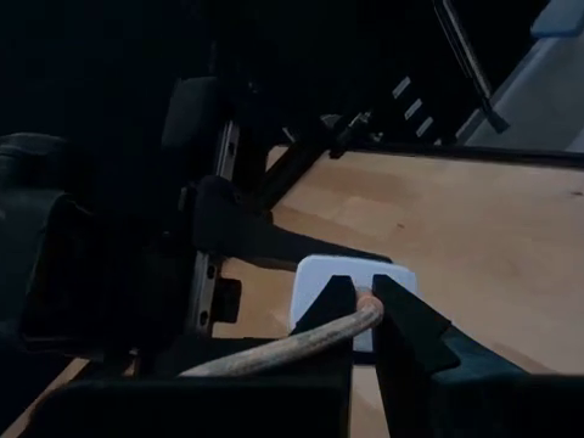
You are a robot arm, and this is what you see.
delta depth the surface at (18, 59) vs the surface at (426, 349)?
a) 0.693m
b) 0.380m
c) 1.265m
Answer:
a
From where this photo was taken, how far away is the surface at (526, 232)?
a) 0.877m
b) 0.302m
c) 0.515m
d) 1.496m
Answer:
b
How far would I have to move to get from the surface at (526, 232) to the surface at (15, 213) in a straight line?
a) 0.107m
b) 0.186m
c) 0.325m
d) 0.061m
Answer:
c
Is the surface at (425, 349) out past 0.09m from the camera?
a) Yes
b) No
Answer:
b
How far does the camera sit from the surface at (32, 218)?
a) 0.122m
b) 0.080m
c) 0.052m
d) 0.034m
Answer:
a
What distance is the surface at (15, 213) from the camera at?
a) 0.122m
b) 0.061m
c) 0.030m
Answer:
a
